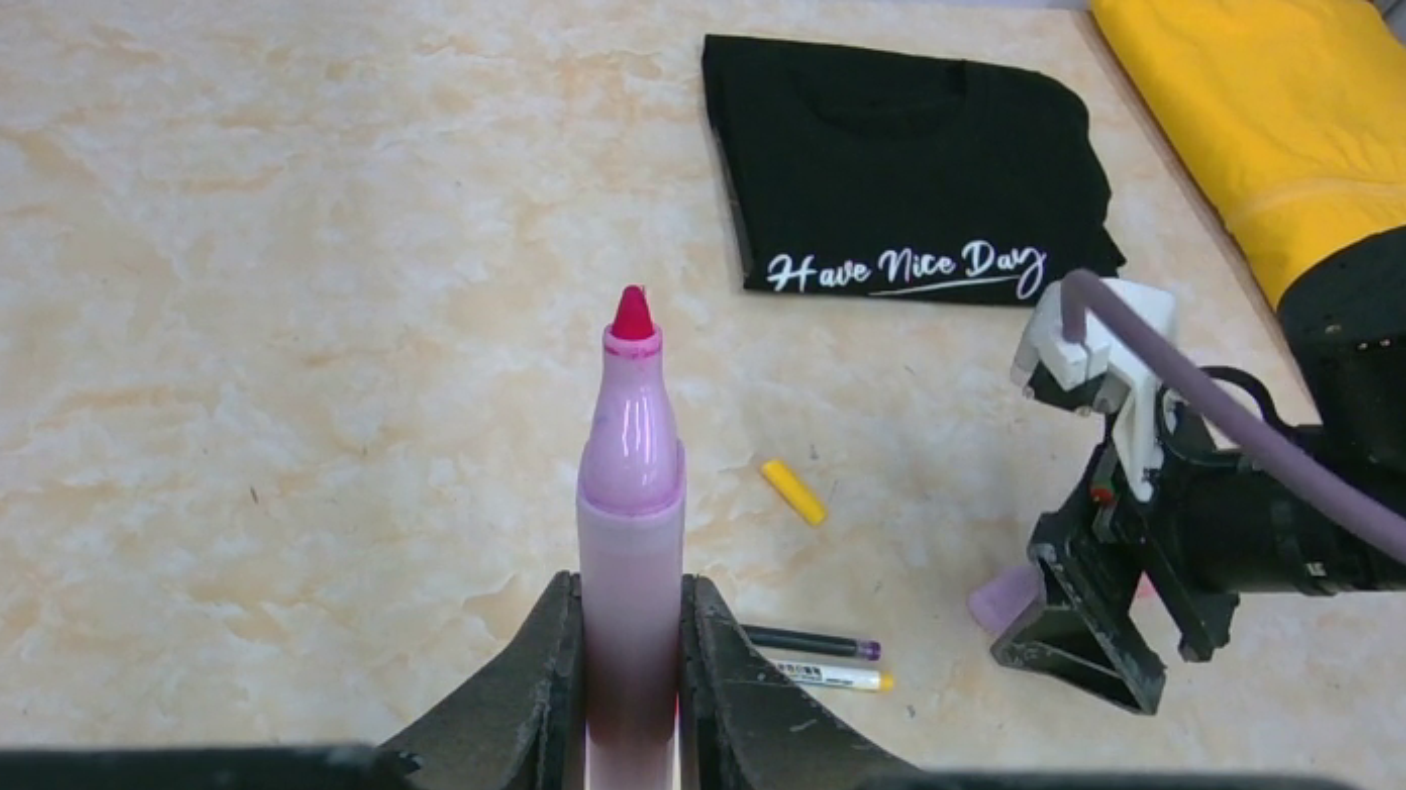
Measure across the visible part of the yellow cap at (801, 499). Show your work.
Real size ≈ 4.2 cm
Edges: (765, 463), (822, 520)
Apparent size = √((822 - 765)² + (520 - 463)²) = 81 px
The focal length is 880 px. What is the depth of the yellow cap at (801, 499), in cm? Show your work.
Depth = focal length × real size / apparent size = 880 × 4.2 / 81 = 45.6 cm
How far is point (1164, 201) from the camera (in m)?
0.633
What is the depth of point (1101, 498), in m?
0.330
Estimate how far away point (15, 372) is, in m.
0.427
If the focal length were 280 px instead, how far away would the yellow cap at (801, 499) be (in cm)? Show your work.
Depth = focal length × real size / apparent size = 280 × 4.2 / 81 = 14.5 cm
